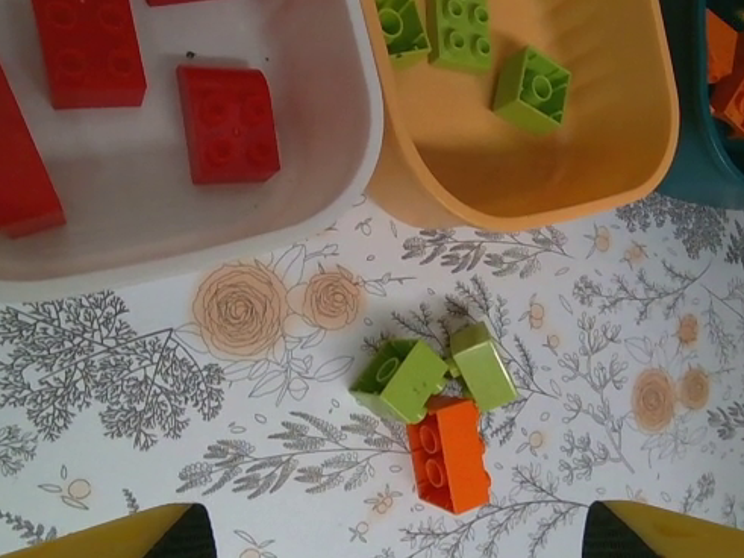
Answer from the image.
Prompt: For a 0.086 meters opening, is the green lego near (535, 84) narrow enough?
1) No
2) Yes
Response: 2

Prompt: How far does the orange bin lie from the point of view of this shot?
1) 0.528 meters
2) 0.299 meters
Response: 2

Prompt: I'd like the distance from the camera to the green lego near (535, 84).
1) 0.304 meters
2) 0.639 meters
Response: 1

